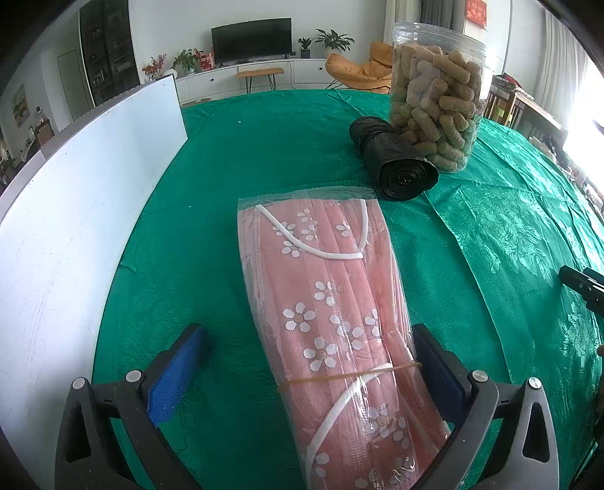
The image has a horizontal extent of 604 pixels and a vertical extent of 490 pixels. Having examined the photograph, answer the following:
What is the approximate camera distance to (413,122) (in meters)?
0.18

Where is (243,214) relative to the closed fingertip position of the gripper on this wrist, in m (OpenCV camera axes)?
(-0.038, -0.062, 0.008)

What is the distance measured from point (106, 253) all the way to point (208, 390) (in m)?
0.12

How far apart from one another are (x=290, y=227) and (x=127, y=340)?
12.1 centimetres

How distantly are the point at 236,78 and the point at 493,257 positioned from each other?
8.445ft

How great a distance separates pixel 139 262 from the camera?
0.446 feet

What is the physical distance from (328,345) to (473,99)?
0.24 metres

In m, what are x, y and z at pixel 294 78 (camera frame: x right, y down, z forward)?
(-0.115, -1.921, 1.924)

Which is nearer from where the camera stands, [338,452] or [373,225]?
[338,452]

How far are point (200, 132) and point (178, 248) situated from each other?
214 mm

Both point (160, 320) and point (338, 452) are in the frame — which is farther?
point (160, 320)

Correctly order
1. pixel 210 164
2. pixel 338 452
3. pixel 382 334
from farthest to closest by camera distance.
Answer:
pixel 210 164 > pixel 382 334 > pixel 338 452

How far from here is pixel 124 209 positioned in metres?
0.14

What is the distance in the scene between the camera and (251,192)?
176 millimetres

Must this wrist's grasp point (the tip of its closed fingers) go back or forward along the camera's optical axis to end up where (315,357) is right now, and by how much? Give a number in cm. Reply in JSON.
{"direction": "back", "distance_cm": 4.3}

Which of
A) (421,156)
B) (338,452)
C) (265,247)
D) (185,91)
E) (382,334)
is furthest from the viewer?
(185,91)

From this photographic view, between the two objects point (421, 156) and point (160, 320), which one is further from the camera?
point (421, 156)

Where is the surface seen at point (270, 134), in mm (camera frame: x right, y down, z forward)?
(-41, -145, 242)

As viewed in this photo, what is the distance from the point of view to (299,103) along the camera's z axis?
0.32 meters

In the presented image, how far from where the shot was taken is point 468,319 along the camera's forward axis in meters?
0.11

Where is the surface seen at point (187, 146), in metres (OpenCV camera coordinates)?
(-0.147, -0.141, 0.239)

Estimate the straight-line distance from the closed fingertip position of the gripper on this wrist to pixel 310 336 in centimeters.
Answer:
3.8

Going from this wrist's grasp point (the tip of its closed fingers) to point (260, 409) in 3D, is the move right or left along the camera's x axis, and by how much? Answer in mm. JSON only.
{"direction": "left", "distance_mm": 20}

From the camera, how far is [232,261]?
0.14 m

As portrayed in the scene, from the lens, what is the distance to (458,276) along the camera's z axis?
0.13 meters

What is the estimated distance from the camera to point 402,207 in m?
0.17

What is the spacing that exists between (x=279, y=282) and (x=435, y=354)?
77mm
